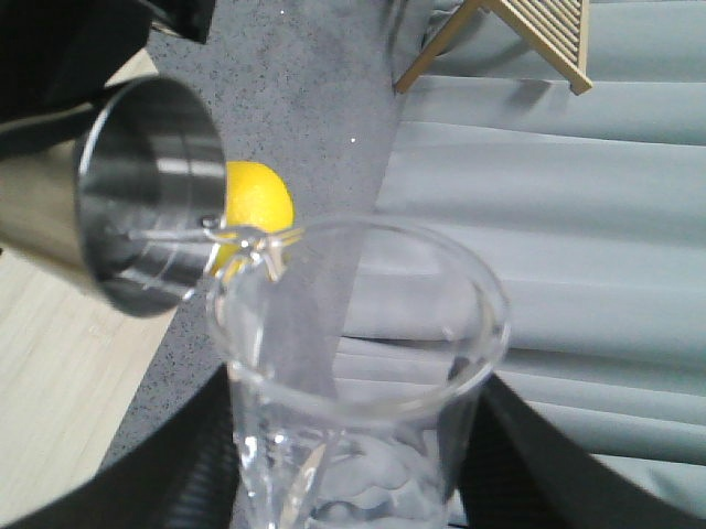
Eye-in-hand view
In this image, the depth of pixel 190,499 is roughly 7.5 centimetres.
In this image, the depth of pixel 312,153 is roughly 55.3 centimetres.
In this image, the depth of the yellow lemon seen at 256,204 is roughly 29.8 centimetres.
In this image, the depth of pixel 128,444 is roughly 32.7 centimetres.
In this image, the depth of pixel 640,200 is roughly 68.9 centimetres.
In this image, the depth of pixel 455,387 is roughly 8.9 centimetres.
